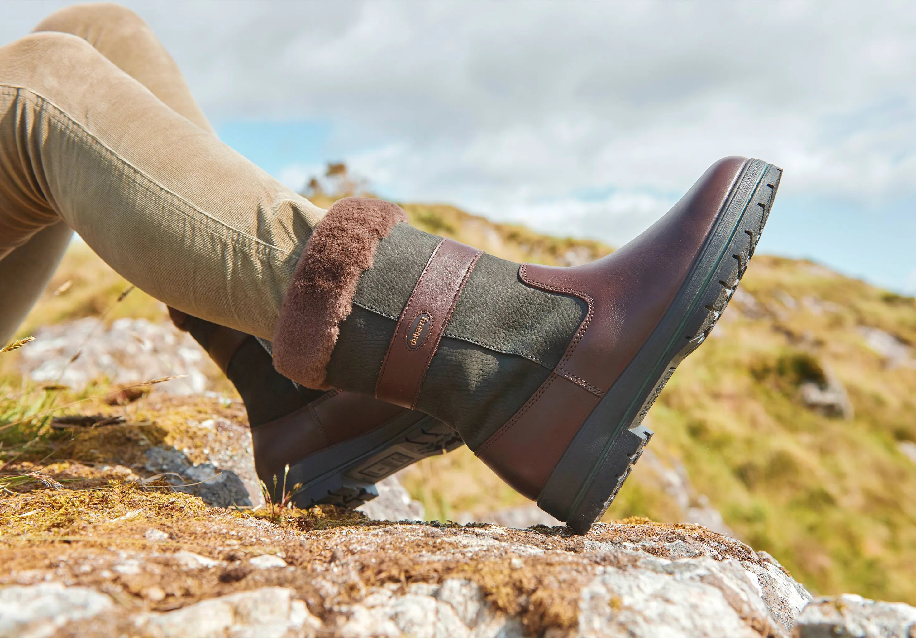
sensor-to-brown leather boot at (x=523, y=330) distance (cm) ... 48.5
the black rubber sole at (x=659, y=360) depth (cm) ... 46.6
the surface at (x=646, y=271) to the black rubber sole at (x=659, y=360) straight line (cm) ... 6.7
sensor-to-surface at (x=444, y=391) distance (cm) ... 47.9
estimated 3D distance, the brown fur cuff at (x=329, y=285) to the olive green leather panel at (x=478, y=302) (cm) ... 10.4
